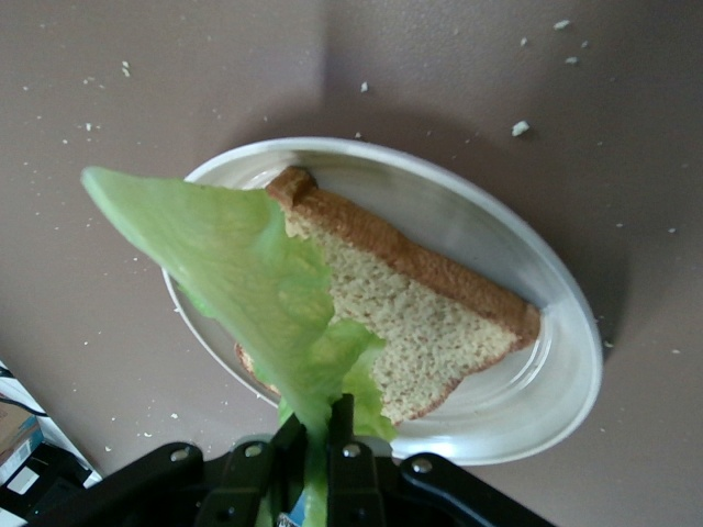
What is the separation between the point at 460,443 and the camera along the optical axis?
0.731ft

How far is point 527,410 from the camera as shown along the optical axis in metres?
0.189

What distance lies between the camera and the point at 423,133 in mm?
145

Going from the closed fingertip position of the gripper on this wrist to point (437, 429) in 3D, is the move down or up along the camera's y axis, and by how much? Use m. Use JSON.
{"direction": "down", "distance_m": 0.028}

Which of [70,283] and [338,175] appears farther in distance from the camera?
[70,283]

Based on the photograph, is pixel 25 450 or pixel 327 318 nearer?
pixel 327 318

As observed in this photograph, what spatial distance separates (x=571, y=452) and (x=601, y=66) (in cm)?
20.6

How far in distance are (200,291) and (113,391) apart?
0.435 meters

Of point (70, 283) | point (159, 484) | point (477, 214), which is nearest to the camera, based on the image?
point (159, 484)

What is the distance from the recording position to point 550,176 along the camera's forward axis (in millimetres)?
139

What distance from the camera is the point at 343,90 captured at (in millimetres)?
145

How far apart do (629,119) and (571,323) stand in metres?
0.071

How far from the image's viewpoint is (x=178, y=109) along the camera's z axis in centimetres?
17.6

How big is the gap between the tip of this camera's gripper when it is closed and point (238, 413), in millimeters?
241

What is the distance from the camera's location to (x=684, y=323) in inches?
6.14

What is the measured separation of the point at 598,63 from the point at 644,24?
12mm

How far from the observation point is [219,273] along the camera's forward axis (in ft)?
0.404

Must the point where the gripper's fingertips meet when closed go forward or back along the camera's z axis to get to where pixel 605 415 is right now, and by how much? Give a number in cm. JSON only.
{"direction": "forward", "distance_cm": 4.1}

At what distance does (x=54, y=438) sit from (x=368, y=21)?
39.52 inches

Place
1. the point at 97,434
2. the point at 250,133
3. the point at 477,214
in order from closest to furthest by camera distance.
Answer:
the point at 477,214 → the point at 250,133 → the point at 97,434

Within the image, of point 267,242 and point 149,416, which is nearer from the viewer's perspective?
point 267,242

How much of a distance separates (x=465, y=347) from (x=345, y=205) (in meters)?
0.077

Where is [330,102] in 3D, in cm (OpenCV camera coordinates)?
(-0.9, -5.8, 15.0)

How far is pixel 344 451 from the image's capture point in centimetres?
11.6

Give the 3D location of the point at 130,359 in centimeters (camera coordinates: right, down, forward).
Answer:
(-20.5, 8.6, 38.7)

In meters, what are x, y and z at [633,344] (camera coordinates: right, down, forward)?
(0.113, 0.032, 0.171)

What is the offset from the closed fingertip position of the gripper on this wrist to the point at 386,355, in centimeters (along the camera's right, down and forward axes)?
(2.6, -1.8, 3.5)
